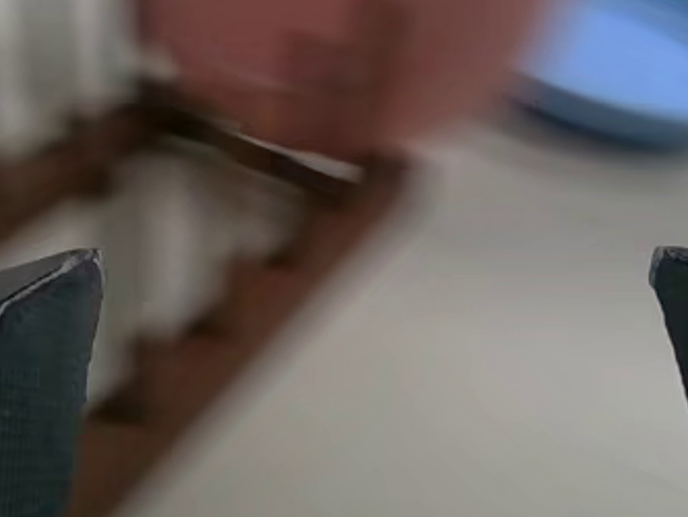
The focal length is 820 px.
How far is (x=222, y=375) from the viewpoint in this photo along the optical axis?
0.226 meters

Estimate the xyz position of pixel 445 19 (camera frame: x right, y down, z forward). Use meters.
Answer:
(0.030, -0.071, 0.240)

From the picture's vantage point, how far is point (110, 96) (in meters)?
0.341

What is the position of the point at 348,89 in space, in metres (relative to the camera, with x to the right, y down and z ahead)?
(0.001, -0.056, 0.267)

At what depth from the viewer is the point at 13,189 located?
26.8 centimetres

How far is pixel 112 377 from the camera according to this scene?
0.761 feet

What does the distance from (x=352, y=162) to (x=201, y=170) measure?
6.0 cm

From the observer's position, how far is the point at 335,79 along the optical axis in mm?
268

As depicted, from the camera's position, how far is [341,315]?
10.80 inches

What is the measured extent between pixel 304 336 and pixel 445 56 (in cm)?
9.8

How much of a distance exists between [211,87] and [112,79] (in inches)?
3.22

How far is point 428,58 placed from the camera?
25.1cm

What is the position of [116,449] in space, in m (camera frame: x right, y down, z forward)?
(-0.056, 0.047, 0.200)

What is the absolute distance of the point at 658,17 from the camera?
1.648 ft

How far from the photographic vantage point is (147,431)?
0.206m
